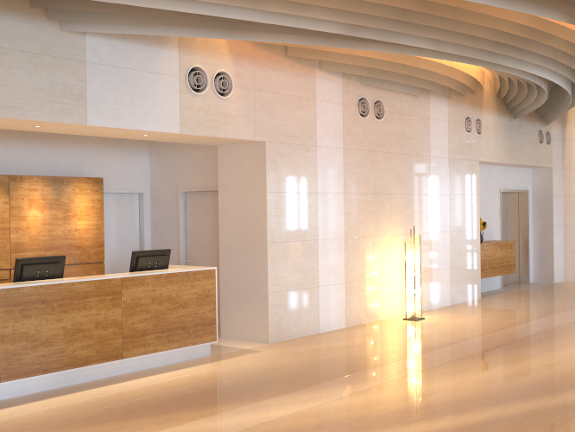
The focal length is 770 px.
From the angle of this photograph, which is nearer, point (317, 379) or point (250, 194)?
point (317, 379)

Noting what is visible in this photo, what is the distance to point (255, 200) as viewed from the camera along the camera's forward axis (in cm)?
1002

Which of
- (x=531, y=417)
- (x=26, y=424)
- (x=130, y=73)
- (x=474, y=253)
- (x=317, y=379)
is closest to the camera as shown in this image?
(x=531, y=417)

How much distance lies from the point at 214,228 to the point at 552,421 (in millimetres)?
6133

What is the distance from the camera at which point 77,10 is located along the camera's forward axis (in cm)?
768

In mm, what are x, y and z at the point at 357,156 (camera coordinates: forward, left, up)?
(11317, -1033, 878)

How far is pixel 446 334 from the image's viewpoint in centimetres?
1020

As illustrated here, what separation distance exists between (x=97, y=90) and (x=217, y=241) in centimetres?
347

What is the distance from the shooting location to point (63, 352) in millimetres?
7742

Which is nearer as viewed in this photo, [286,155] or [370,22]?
[370,22]

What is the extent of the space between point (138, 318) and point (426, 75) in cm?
613

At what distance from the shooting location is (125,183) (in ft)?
37.6

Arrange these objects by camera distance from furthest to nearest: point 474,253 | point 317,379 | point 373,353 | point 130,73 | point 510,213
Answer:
point 510,213
point 474,253
point 373,353
point 130,73
point 317,379

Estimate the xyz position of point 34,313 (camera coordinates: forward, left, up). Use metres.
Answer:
(7.52, 2.39, -0.92)

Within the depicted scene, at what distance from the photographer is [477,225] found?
14102 mm

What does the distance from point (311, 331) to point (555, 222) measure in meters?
8.64

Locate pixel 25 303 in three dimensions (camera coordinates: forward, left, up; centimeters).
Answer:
(745, 245, -83)

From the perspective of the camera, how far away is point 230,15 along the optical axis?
719cm

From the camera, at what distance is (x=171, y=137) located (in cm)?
931

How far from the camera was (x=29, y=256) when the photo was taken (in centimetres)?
993

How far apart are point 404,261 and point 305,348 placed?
11.0 feet

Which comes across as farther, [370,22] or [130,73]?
[130,73]

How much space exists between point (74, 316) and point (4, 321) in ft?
2.35
